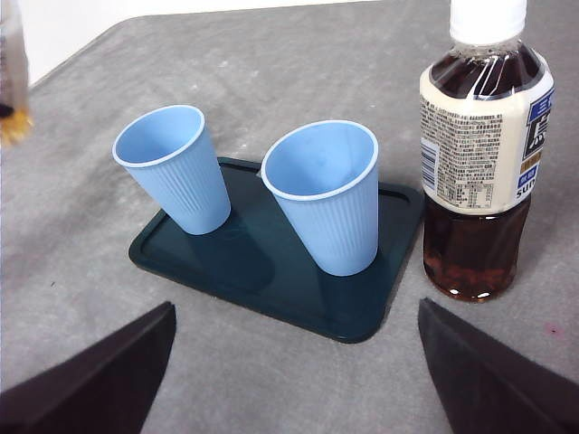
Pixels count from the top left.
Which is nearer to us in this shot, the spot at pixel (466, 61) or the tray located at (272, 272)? the spot at pixel (466, 61)
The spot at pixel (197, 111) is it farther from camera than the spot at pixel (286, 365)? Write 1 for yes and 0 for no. 1
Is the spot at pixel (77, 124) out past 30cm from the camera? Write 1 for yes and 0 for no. 1
